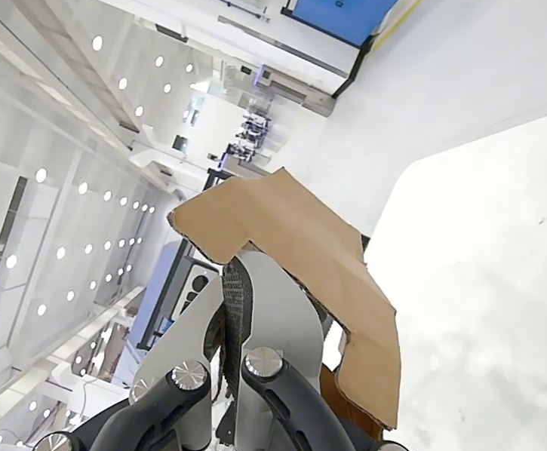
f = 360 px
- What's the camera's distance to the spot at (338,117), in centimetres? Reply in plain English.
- Relative to the camera, the spot at (338,117) sits at a depth of 445.5 cm.
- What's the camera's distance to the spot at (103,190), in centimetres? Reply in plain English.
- Relative to the camera, the spot at (103,190) sits at a depth of 583.9 cm.
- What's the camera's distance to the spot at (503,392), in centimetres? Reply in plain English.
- Relative to the camera, the spot at (503,392) sits at a depth of 34.4 cm.
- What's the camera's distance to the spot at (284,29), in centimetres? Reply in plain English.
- Relative to the camera, the spot at (284,29) sits at a depth of 403.1 cm.
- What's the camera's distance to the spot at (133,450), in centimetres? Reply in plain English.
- Relative to the camera, the spot at (133,450) sits at a depth of 6.4 cm.
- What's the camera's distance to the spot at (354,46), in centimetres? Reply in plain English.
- Relative to the camera, the spot at (354,46) sits at a depth of 427.8 cm.
